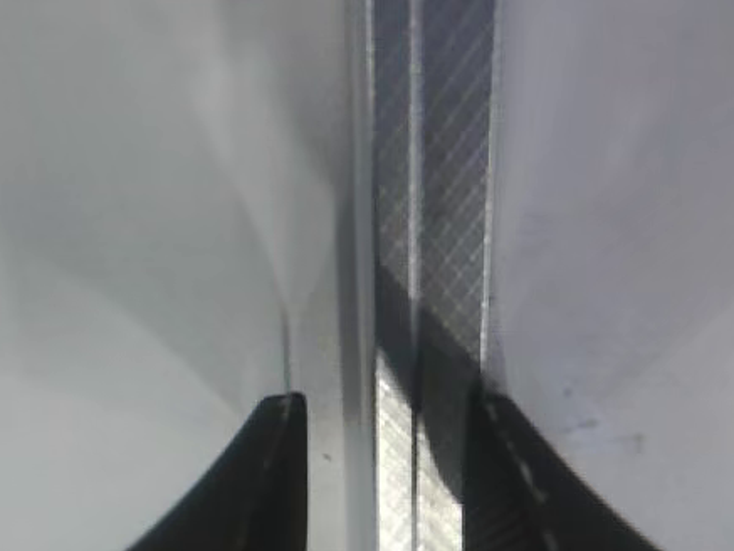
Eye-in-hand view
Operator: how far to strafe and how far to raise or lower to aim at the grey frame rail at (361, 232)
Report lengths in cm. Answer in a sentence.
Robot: Adjust 0.4 centimeters to the left and 3.3 centimeters up.
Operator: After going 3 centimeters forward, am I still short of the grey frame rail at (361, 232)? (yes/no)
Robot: no
